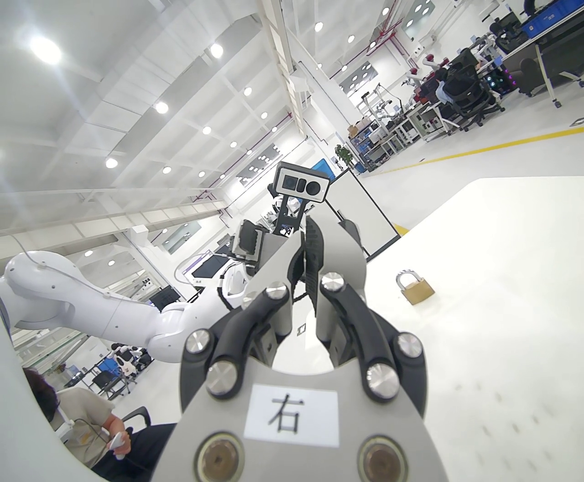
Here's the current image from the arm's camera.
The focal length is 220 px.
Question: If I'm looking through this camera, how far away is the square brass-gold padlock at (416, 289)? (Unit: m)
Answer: 0.358 m

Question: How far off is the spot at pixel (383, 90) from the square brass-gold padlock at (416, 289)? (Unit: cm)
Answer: 716.8 cm

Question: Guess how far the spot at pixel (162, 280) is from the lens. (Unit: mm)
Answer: 5580 mm

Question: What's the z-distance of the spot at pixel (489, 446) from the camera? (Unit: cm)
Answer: 15.9 cm

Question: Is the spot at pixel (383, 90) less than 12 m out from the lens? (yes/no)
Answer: yes

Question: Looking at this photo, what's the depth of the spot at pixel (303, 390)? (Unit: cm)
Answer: 6.4 cm

